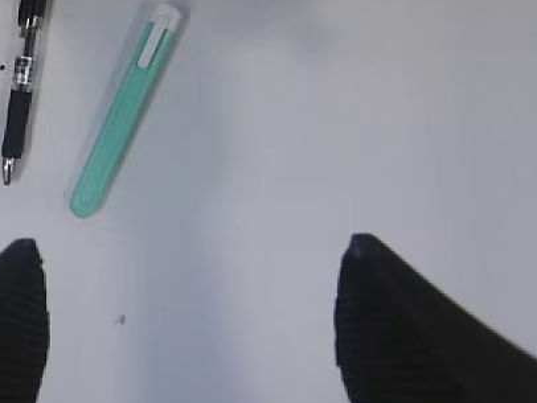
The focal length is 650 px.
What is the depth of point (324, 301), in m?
0.35
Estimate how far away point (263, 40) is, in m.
0.36
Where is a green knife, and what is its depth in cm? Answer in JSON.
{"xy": [126, 111], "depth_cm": 35.5}
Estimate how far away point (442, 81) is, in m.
0.34
